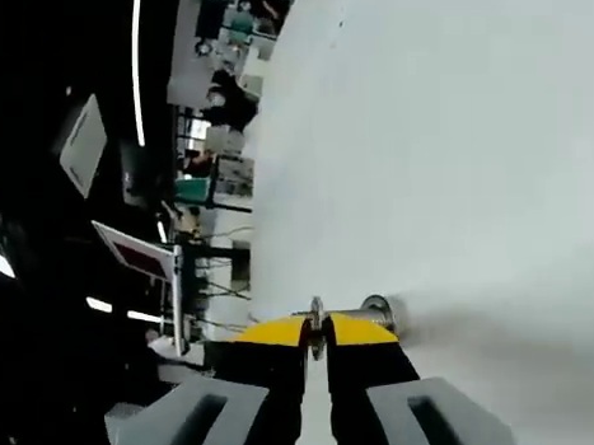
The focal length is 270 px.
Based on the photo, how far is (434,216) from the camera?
138 millimetres

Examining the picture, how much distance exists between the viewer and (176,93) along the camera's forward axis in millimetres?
4574

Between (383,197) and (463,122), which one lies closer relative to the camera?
(463,122)

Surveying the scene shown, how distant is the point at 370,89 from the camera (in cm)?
21.3

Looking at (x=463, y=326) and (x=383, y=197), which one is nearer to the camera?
(x=463, y=326)

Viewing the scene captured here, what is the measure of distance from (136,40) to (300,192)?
178.58 inches

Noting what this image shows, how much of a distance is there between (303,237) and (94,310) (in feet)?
16.015

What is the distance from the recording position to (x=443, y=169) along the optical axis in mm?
133

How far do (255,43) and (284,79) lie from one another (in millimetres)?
3596

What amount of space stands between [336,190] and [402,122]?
10.3 centimetres

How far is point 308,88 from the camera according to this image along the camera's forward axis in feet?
1.269

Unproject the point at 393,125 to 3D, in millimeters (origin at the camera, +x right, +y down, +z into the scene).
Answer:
(72, -71, 181)

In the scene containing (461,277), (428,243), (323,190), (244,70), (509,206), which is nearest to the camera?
(509,206)

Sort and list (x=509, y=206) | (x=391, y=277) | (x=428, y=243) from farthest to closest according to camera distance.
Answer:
(x=391, y=277) → (x=428, y=243) → (x=509, y=206)

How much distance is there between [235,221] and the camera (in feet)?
6.793

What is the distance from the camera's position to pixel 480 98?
0.106 m

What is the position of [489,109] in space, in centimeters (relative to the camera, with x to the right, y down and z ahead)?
(9.7, -5.5, 10.1)

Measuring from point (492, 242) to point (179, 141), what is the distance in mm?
5724

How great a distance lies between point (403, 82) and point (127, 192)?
1980mm

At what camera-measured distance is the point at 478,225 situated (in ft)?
0.355

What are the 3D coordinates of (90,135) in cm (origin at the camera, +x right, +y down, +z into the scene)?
(-244.4, -94.7, 235.5)

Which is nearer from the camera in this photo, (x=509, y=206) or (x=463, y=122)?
(x=509, y=206)

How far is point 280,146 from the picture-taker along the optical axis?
503 millimetres
